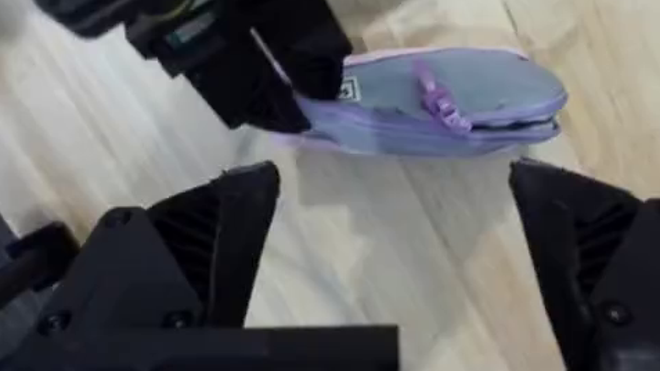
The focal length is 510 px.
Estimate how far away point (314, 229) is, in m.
0.436
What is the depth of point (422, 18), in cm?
40.8
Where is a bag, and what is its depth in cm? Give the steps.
Location: (435, 101)
Edge pixels: (296, 101), (565, 101)
Size in the image = 565 - 296 = 269 px
True size ≈ 17.4 cm
Distance from the camera = focal length · true size / size in the image = 510 · 17.4 / 269 = 33.0 cm
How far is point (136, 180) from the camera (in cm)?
42.2
